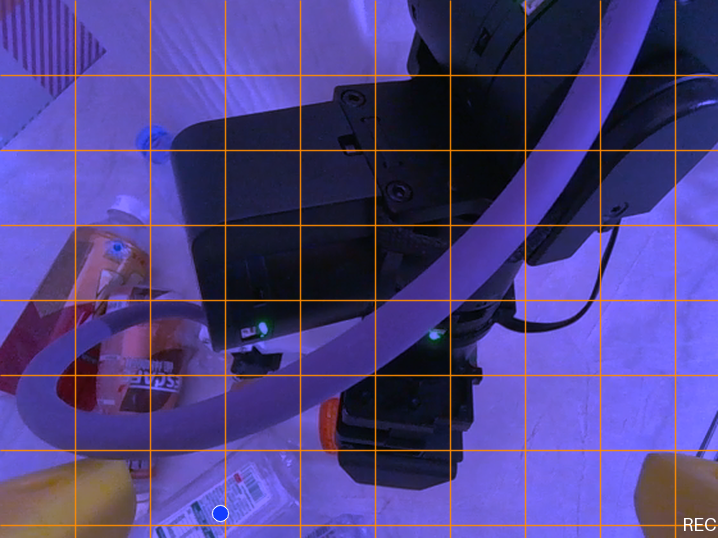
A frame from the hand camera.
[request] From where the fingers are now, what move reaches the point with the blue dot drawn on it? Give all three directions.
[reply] left by 9.5 centimetres, down by 17.8 centimetres, forward by 14.2 centimetres
